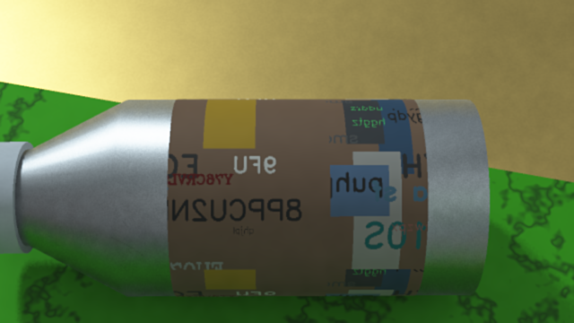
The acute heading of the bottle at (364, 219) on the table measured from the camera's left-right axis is 1 degree.
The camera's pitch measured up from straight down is 35 degrees.
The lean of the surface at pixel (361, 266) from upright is 16 degrees.
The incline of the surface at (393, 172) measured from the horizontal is 21 degrees.
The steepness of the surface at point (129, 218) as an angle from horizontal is 42 degrees.
